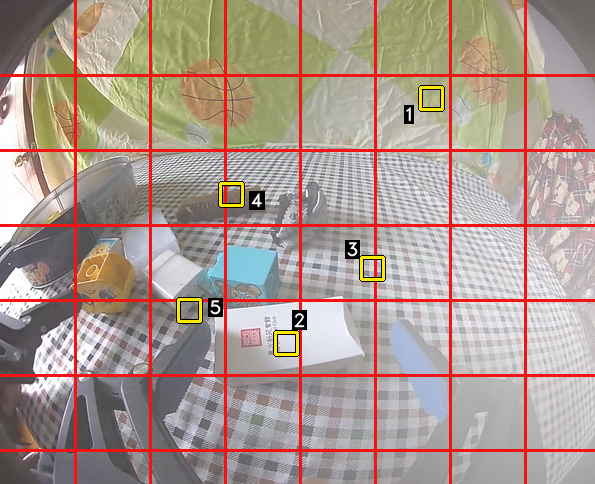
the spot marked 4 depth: 23 cm
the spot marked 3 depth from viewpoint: 19 cm
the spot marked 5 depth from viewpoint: 15 cm
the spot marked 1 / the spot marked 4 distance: 41 cm
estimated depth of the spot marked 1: 31 cm
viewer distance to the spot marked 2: 11 cm
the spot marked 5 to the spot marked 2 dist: 9 cm
